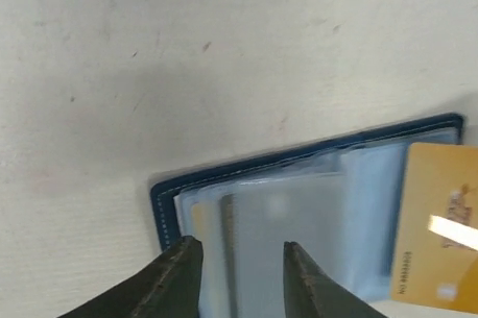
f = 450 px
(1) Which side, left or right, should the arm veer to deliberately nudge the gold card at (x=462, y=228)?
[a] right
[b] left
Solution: a
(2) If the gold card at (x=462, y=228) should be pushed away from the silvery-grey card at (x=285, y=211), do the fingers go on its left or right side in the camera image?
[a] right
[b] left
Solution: b
